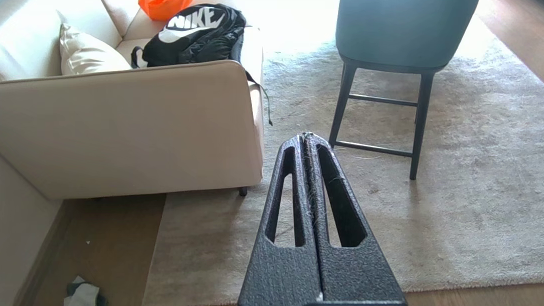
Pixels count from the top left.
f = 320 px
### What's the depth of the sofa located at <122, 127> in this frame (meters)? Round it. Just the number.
0.98

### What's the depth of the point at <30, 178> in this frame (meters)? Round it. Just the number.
1.14

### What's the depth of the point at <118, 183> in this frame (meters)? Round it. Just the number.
1.18

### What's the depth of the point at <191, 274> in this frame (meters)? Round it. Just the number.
1.14

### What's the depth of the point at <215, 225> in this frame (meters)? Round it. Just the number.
1.27

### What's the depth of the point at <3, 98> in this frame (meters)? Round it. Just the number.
0.90

